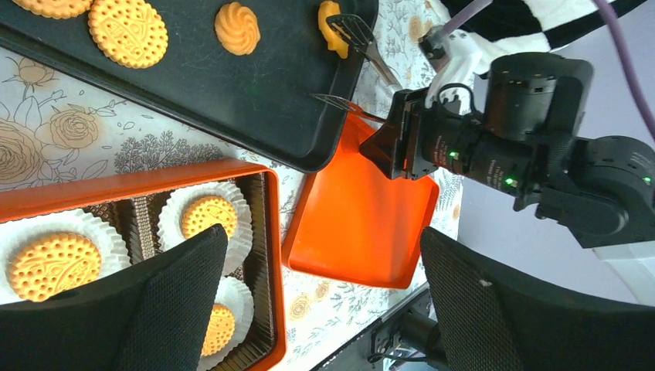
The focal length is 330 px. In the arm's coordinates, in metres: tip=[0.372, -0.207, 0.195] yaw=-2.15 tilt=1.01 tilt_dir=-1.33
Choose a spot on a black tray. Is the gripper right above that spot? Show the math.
Black tray: pixel (237, 97)
Spot straight below the gripper: (192, 189)
Error right in the picture ≈ 0.074 m
Error up in the picture ≈ 0.068 m
Picture right, in the arm's axes = (cos(yaw), sin(yaw)) = (cos(-2.15), sin(-2.15)) = (-0.547, -0.837)
Picture up, in the arm's axes = (-sin(yaw), cos(yaw)) = (0.837, -0.547)
Move = error right · picture right + error up · picture up = 0.074 · (-0.547, -0.837) + 0.068 · (0.837, -0.547) = (0.016, -0.099) m
Target = tip + move = (0.372, -0.207) + (0.016, -0.099) = (0.388, -0.306) m
Length of the move = √(0.016² + (-0.099)²) = 0.100 m
Lined up (within 0.02 m)? 0.100 ≥ 0.02, so no
